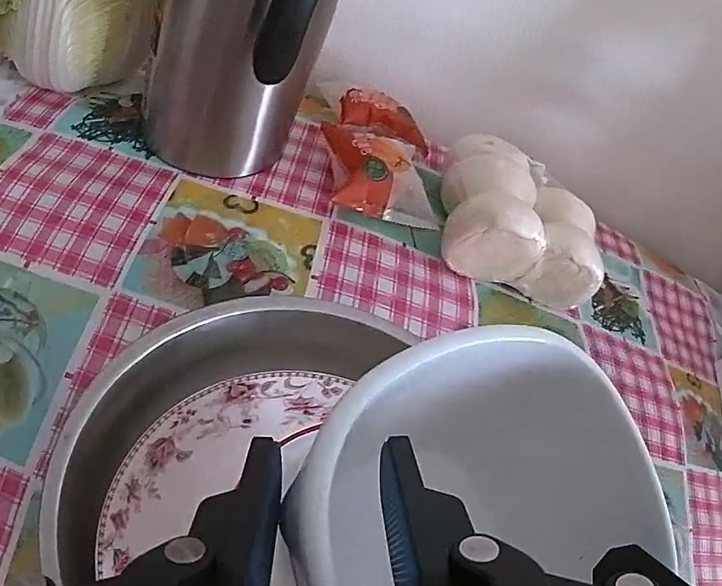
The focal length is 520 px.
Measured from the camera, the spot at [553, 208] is 0.421 m away.
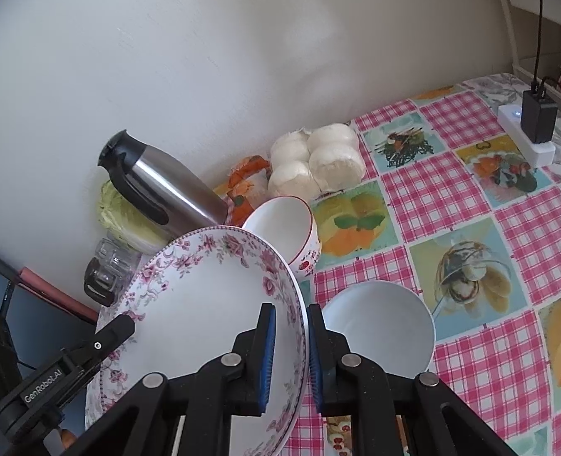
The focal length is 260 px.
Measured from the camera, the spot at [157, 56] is 0.379 m away.
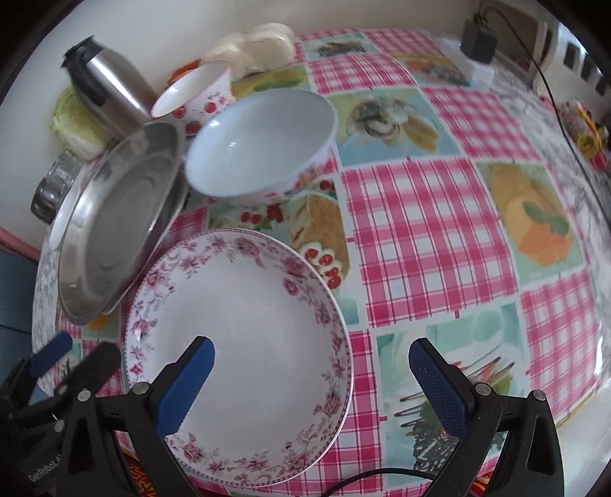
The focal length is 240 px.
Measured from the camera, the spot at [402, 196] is 0.164 m away.
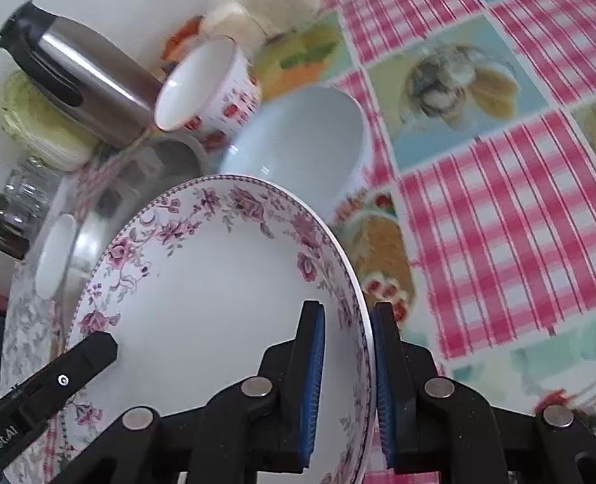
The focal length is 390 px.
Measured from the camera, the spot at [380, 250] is 0.243 m away.
